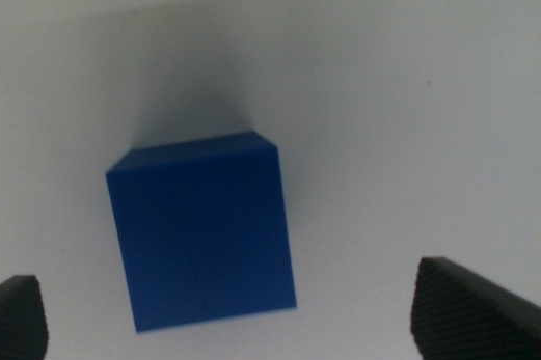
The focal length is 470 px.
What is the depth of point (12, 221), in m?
0.185
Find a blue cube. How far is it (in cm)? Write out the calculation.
Pixel: (204, 239)
Edges: (119, 243), (284, 217)
Span in the image = sqrt((284 - 119)^2 + (243 - 217)^2) = 167 px
True span: about 4.9 cm
Distance = focal length * true span / span in the image = 470 * 4.9 / 167 = 13.8 cm
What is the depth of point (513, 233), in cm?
19.2
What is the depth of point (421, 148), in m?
0.184
